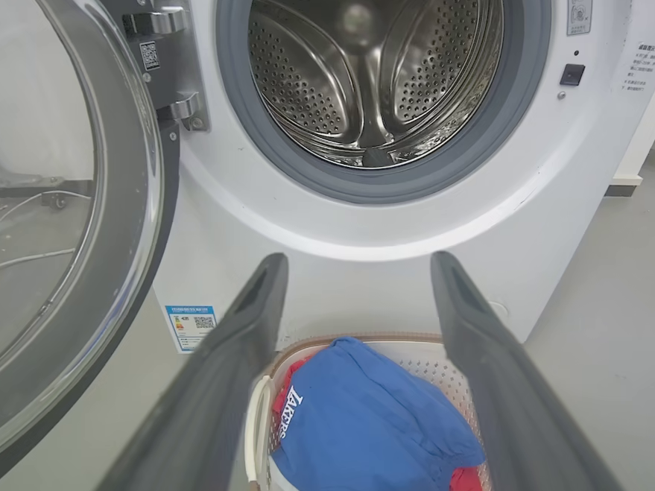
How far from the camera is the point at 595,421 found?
0.548 meters

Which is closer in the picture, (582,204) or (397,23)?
(582,204)

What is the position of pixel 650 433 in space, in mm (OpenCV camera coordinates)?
(522, 307, 526)

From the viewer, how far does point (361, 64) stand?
71.4cm

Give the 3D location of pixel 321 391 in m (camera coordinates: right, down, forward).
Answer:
(-0.008, 0.179, 0.451)

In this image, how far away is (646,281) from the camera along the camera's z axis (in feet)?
2.644

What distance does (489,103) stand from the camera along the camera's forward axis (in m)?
0.412

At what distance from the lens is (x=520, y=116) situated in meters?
0.397

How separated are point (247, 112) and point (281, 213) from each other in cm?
13.1

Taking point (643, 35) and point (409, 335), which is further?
point (409, 335)

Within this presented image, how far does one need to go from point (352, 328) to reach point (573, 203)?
1.224 ft

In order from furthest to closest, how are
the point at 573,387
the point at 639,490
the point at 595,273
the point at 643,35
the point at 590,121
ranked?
the point at 595,273
the point at 573,387
the point at 639,490
the point at 590,121
the point at 643,35

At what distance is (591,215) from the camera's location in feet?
1.504

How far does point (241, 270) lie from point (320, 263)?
0.109 metres

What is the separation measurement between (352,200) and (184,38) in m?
0.248

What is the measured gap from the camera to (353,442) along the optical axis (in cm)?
42.3

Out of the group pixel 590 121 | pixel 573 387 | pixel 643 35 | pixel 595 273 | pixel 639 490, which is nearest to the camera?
pixel 643 35

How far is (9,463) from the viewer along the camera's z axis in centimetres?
21.7

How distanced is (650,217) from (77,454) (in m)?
1.497

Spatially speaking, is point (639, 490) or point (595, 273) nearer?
point (639, 490)

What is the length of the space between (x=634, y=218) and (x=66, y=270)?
135.7 centimetres

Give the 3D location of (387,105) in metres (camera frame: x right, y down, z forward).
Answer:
(0.125, -0.300, 0.767)

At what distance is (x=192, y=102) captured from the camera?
386 millimetres
